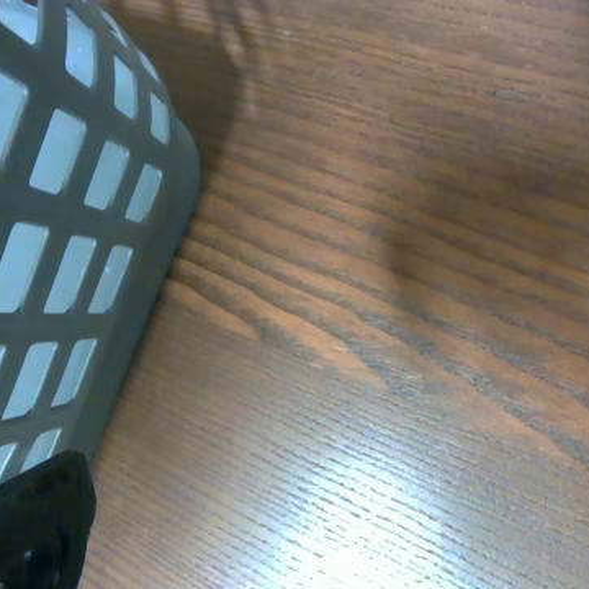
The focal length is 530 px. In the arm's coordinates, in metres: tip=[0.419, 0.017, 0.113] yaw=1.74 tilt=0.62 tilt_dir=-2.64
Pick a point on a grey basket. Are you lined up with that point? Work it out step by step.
Grey basket: pixel (5, 152)
Where the gripper would land if it went straight down: (406, 417)
Error right in the picture ≈ -0.078 m
Error up in the picture ≈ 0.069 m
Picture right, in the arm's axes = (cos(yaw), sin(yaw)) = (cos(1.74), sin(1.74)) = (-0.168, 0.986)
Picture up, in the arm's axes = (-sin(yaw), cos(yaw)) = (-0.986, -0.168)
Move = error right · picture right + error up · picture up = -0.078 · (-0.168, 0.986) + 0.069 · (-0.986, -0.168) = (-0.055, -0.089) m
New position = tip + move = (0.419, 0.017) + (-0.055, -0.089) = (0.364, -0.072) m
Length of the move = √((-0.055)² + (-0.089)²) = 0.105 m
Lined up (within 0.02 m)? 0.105 ≥ 0.02, so no
